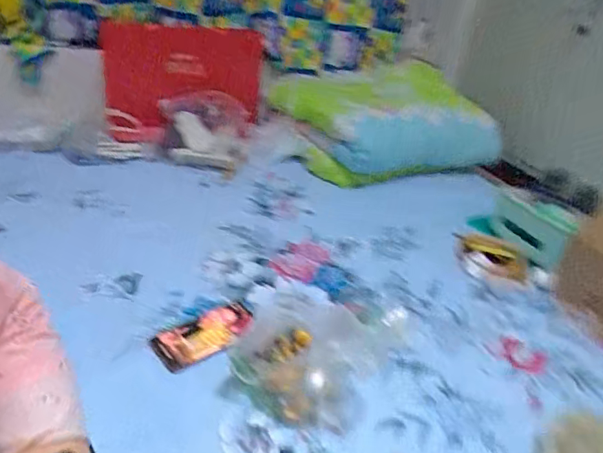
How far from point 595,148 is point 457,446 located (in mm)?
1045

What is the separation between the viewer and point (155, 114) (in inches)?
52.31

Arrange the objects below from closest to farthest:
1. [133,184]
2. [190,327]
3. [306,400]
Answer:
1. [306,400]
2. [190,327]
3. [133,184]

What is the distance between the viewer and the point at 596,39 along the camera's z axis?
116.8 cm

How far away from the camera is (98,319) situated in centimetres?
74.7

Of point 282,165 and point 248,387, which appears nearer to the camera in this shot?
point 248,387

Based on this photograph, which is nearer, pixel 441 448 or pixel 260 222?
pixel 441 448

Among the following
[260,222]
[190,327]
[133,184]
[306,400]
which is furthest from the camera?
[133,184]

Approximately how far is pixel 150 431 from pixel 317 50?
1467mm

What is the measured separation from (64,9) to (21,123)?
0.325m

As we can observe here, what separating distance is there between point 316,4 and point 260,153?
0.543 meters

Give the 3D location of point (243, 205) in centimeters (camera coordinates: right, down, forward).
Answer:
(-14.0, -5.1, 115.8)

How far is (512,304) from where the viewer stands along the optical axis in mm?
930

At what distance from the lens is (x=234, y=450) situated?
57.8 centimetres

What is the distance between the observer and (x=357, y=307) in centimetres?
83.5

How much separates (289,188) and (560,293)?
2.156 feet

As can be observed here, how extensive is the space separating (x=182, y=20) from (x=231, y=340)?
36.74 inches

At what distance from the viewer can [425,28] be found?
5.275ft

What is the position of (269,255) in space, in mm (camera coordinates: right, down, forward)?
(-63, 58, 946)

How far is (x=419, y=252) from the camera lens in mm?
1043

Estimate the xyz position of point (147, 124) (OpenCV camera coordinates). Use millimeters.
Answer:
(-440, -290, 1347)

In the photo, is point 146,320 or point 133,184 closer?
point 146,320

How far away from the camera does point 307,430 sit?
614 mm
